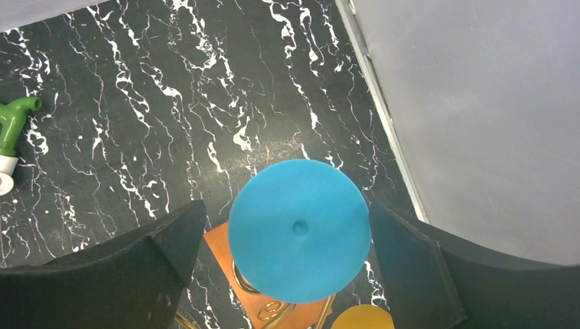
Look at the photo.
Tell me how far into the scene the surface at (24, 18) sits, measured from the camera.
About 45.6 cm.
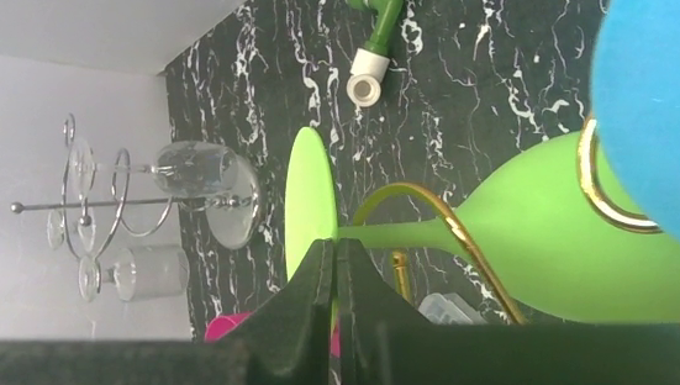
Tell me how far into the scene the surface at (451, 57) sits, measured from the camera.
About 53.9 cm.
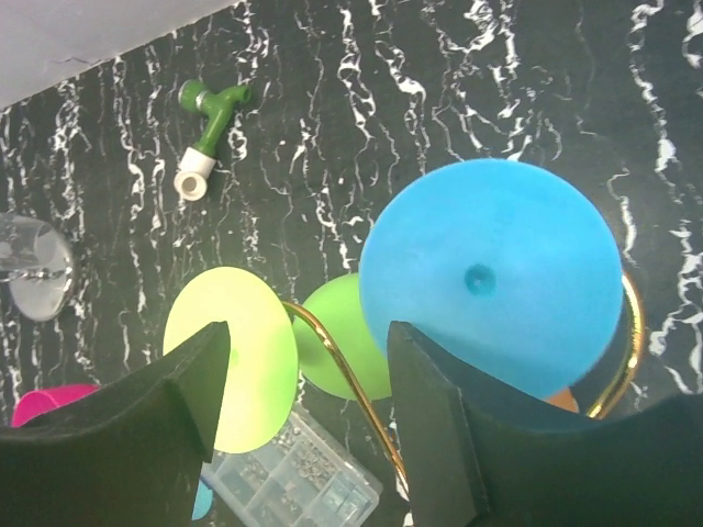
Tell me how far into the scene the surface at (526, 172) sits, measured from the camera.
About 14.4 cm.
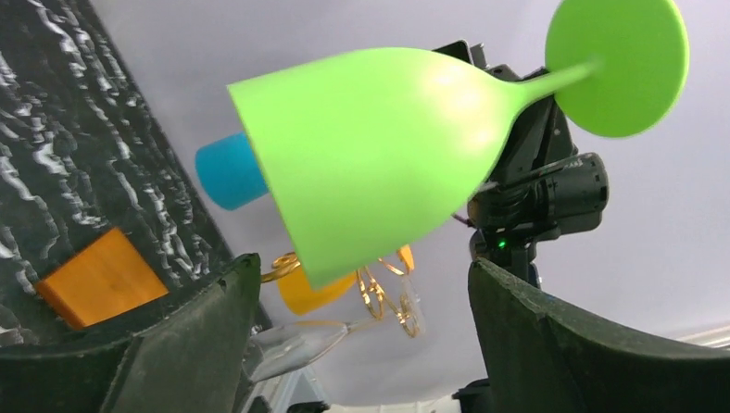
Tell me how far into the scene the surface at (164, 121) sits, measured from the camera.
About 71.5 cm.
